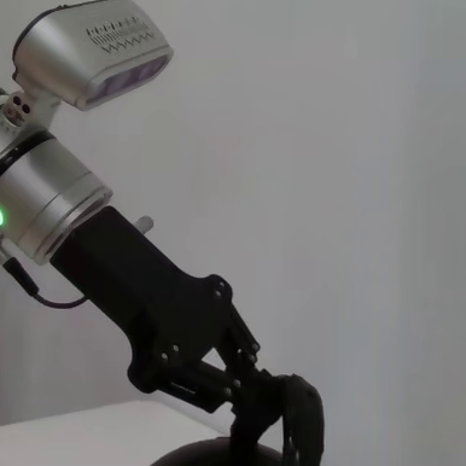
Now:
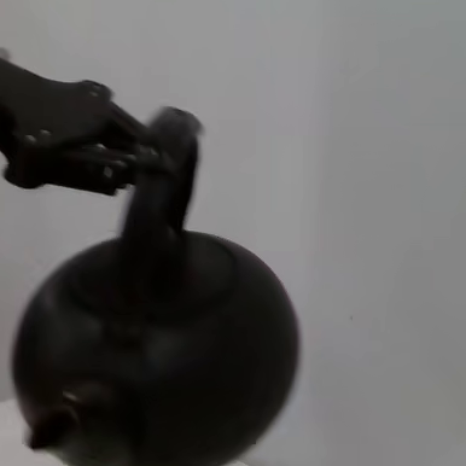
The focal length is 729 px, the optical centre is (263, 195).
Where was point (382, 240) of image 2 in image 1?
[464, 269]
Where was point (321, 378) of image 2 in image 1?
[399, 404]
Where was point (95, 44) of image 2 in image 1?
[180, 69]
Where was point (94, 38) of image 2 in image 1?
[179, 63]
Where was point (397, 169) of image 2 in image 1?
out of view
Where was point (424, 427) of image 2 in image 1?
out of view
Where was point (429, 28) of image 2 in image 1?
out of view
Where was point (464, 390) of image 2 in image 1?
out of view
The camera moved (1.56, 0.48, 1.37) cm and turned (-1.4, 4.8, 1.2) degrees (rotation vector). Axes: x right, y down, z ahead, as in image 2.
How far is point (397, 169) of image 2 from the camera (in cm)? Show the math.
In image 1: out of view, so can't triangulate
Estimated depth ≈ 52.6 cm
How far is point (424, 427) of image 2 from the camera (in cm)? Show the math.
In image 1: out of view, so can't triangulate
Estimated depth ≈ 52.4 cm
